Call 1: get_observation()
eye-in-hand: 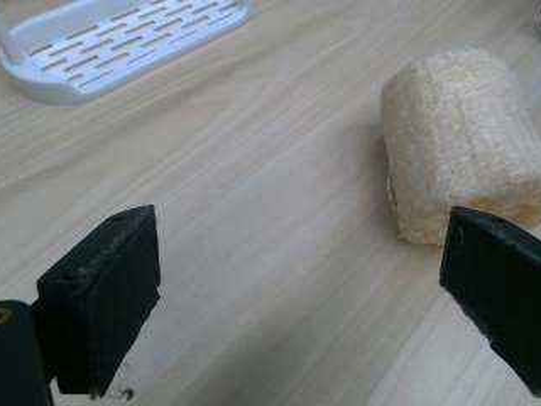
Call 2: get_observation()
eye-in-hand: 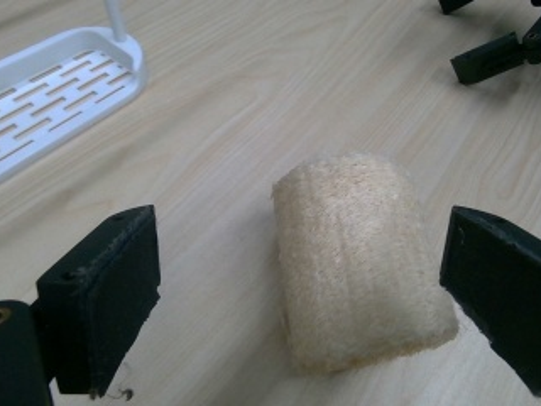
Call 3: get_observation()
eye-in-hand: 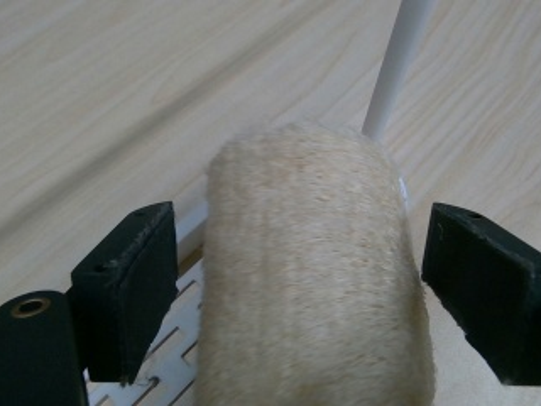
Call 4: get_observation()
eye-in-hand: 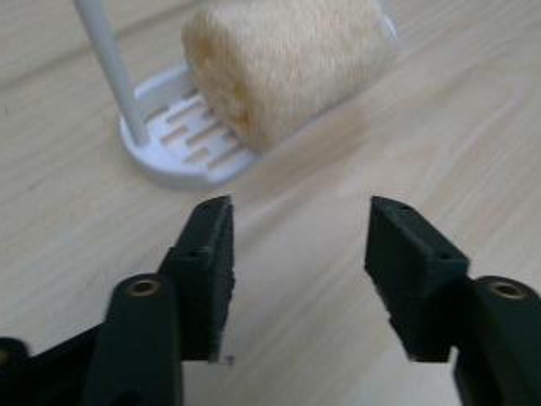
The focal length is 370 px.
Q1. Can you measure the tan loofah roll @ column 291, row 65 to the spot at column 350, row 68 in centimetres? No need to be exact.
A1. 3

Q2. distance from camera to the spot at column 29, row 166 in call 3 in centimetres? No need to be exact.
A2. 17

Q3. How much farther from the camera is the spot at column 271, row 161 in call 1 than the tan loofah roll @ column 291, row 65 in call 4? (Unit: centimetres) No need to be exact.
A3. 4

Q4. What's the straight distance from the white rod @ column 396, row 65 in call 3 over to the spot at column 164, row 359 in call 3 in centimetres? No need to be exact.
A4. 12

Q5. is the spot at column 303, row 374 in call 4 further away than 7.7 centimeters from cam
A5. Yes

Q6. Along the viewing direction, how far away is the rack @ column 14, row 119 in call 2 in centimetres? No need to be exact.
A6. 21

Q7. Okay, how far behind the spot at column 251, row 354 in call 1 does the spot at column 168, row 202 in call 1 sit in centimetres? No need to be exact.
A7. 3

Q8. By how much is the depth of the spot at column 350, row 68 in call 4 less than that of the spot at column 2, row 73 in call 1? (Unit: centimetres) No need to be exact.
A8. 5

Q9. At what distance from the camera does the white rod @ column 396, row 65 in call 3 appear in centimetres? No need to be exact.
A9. 10

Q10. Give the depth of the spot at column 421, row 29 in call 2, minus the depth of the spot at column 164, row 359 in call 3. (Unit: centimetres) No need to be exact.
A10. 18

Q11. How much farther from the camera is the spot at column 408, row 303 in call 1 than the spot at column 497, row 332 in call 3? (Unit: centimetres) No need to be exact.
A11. 9

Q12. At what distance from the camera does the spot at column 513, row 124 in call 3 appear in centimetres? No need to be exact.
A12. 18

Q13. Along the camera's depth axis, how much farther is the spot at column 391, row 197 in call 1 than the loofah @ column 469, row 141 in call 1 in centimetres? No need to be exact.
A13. 4

